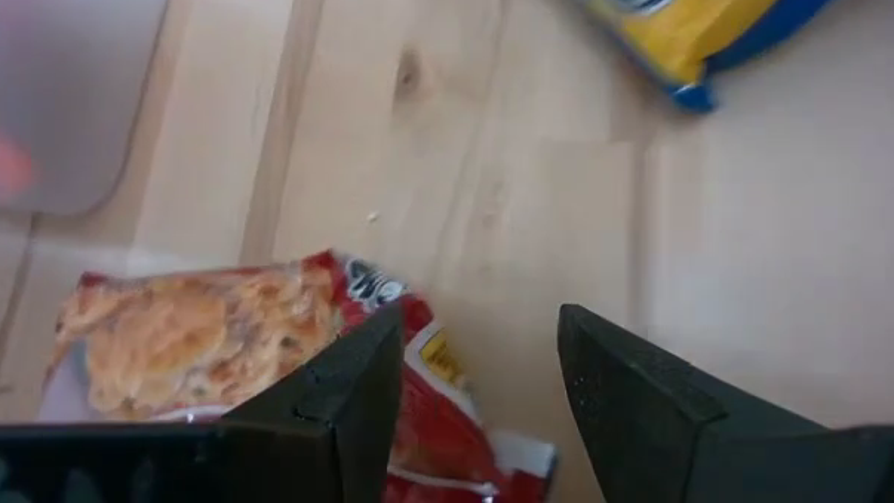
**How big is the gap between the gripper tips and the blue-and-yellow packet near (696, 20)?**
Something like 84 mm.

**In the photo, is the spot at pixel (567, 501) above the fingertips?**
No.

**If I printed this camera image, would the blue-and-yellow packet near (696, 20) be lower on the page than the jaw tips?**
No.

